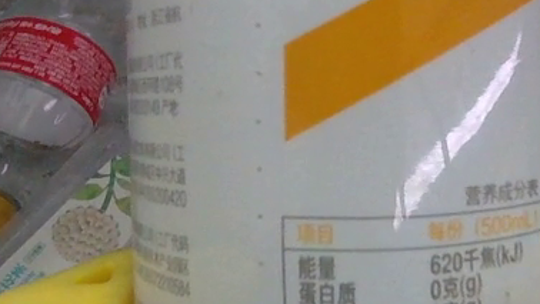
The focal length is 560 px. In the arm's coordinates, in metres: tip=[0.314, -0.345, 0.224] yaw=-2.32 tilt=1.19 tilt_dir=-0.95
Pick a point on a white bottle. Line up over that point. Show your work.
White bottle: pixel (347, 17)
Spot straight below the gripper: (347, 284)
Offset right in the picture ≈ -0.024 m
Offset up in the picture ≈ 0.008 m
Picture right, in the arm's axes = (cos(yaw), sin(yaw)) = (cos(-2.32), sin(-2.32)) = (-0.681, -0.732)
Picture up, in the arm's axes = (-sin(yaw), cos(yaw)) = (0.732, -0.681)
Move = offset right * picture right + offset up * picture up = -0.024 * (-0.681, -0.732) + 0.008 * (0.732, -0.681) = (0.022, 0.012) m
Target = tip + move = (0.314, -0.345) + (0.022, 0.012) = (0.336, -0.333) m
Distance to move = sqrt(0.022^2 + 0.012^2) = 0.025 m
Already lined up (within 0.02 m)? 0.025 >= 0.02, so no
